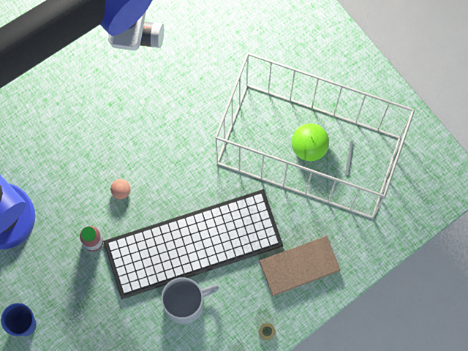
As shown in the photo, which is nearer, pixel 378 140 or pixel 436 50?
pixel 378 140

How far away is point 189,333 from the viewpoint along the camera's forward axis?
8.107ft

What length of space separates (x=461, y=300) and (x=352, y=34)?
0.978 metres

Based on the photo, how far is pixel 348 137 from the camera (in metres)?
2.574

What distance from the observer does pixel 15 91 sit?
2.599 m

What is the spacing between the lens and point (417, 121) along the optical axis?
8.474 ft

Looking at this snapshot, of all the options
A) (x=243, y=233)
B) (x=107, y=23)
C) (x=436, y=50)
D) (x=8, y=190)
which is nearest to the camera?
(x=107, y=23)

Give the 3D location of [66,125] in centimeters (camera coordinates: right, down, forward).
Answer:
(-36.5, -10.9, 258.1)

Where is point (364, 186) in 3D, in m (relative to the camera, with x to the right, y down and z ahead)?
(0.280, 0.024, 2.547)

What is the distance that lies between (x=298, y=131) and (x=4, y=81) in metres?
0.811

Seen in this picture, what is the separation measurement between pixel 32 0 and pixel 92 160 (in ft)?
1.303

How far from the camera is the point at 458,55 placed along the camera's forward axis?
135.14 inches

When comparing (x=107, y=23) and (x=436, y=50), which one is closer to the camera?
(x=107, y=23)

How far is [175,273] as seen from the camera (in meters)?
2.488

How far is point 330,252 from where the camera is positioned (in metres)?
2.491

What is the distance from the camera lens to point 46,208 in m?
2.536

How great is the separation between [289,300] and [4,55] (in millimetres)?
905

